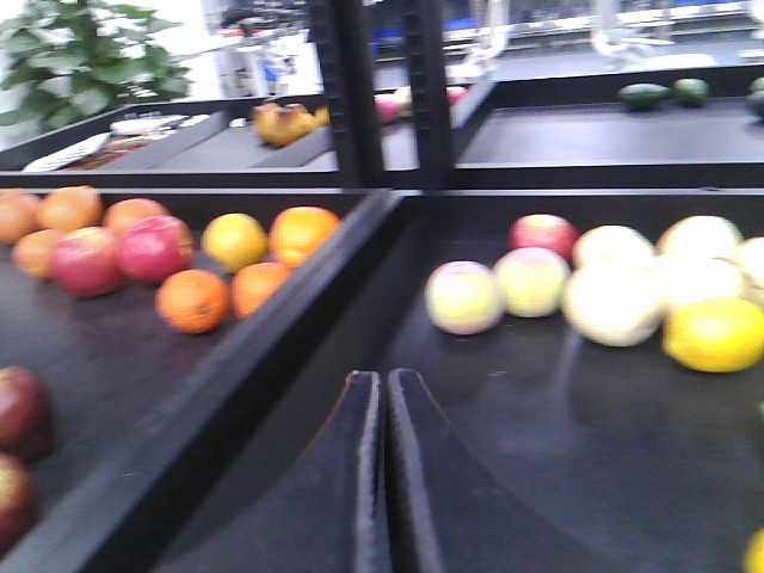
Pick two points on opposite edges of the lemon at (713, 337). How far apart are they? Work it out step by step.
Real size ≈ 6.5 cm
Opposite edges: (713, 299), (713, 371)
Size in pixels = 371 − 299 = 72 px
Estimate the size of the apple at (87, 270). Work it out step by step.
Real size ≈ 9.3 cm
Opposite edges: (79, 229), (92, 296)
Size in pixels = √((92 − 79)² + (296 − 229)²) = 68 px
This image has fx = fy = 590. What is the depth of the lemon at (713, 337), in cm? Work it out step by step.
Depth = focal length × real size / size in pixels = 590 × 6.5 / 72 = 53.3 cm
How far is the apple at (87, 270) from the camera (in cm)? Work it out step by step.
Depth = focal length × real size / size in pixels = 590 × 9.3 / 68 = 80.7 cm
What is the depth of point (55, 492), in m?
0.50
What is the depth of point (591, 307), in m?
0.57
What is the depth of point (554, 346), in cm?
60.2
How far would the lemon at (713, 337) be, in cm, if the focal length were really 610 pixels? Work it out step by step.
Depth = focal length × real size / size in pixels = 610 × 6.5 / 72 = 55.1 cm
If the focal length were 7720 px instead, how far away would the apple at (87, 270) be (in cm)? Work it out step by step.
Depth = focal length × real size / size in pixels = 7720 × 9.3 / 68 = 1055.8 cm
